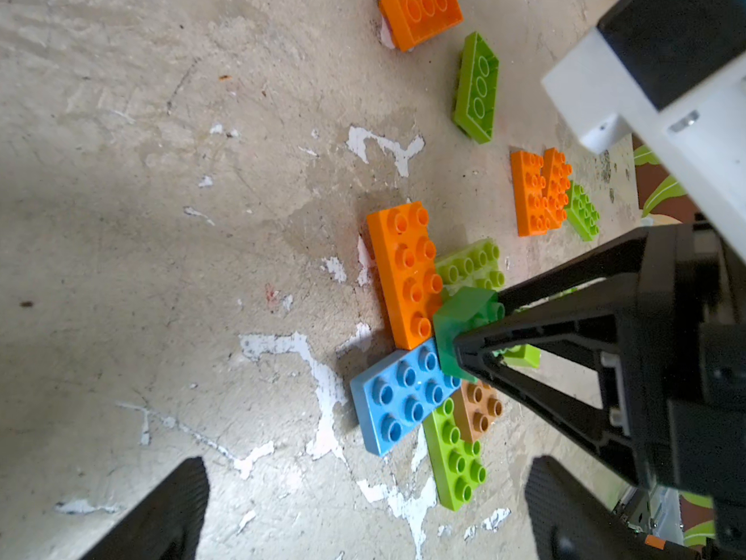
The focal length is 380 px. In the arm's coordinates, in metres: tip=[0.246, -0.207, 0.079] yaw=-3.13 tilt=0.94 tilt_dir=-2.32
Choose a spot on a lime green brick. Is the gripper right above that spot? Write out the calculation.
Lime green brick: pixel (477, 83)
Going straight down, the gripper lands at: (249, 428)
Offset right in the image ≈ 0.149 m
Offset up in the image ≈ 0.189 m
Image right, in the arm's axes = (cos(yaw), sin(yaw)) = (cos(-3.13), sin(-3.13)) = (-1.000, -0.012)
Image up, in the arm's axes = (-sin(yaw), cos(yaw)) = (0.012, -1.000)
Move = offset right × image right + offset up × image up = 0.149 × (-1.000, -0.012) + 0.189 × (0.012, -1.000) = (-0.147, -0.191) m
Target = tip + move = (0.246, -0.207) + (-0.147, -0.191) = (0.099, -0.398) m
Distance to move = √((-0.147)² + (-0.191)²) = 0.241 m
Lined up (within 0.02 m)? 0.241 ≥ 0.02, so no
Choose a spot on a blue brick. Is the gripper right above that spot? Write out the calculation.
Blue brick: pixel (402, 388)
Going straight down, the gripper lands at: (249, 428)
Offset right in the image ≈ 0.065 m
Offset up in the image ≈ 0.008 m
Image right, in the arm's axes = (cos(yaw), sin(yaw)) = (cos(-3.13), sin(-3.13)) = (-1.000, -0.012)
Image up, in the arm's axes = (-sin(yaw), cos(yaw)) = (0.012, -1.000)
Move = offset right × image right + offset up × image up = 0.065 × (-1.000, -0.012) + 0.008 × (0.012, -1.000) = (-0.065, -0.009) m
Target = tip + move = (0.246, -0.207) + (-0.065, -0.009) = (0.181, -0.216) m
Distance to move = √((-0.065)² + (-0.009)²) = 0.066 m
Lined up (within 0.02 m)? 0.066 ≥ 0.02, so no
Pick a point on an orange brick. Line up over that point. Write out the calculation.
Orange brick: pixel (409, 277)
Going straight down, the gripper lands at: (249, 428)
Offset right in the image ≈ 0.068 m
Offset up in the image ≈ 0.056 m
Image right, in the arm's axes = (cos(yaw), sin(yaw)) = (cos(-3.13), sin(-3.13)) = (-1.000, -0.012)
Image up, in the arm's axes = (-sin(yaw), cos(yaw)) = (0.012, -1.000)
Move = offset right × image right + offset up × image up = 0.068 × (-1.000, -0.012) + 0.056 × (0.012, -1.000) = (-0.067, -0.057) m
Target = tip + move = (0.246, -0.207) + (-0.067, -0.057) = (0.179, -0.264) m
Distance to move = √((-0.067)² + (-0.057)²) = 0.088 m
Already lined up (within 0.02 m)? 0.088 ≥ 0.02, so no
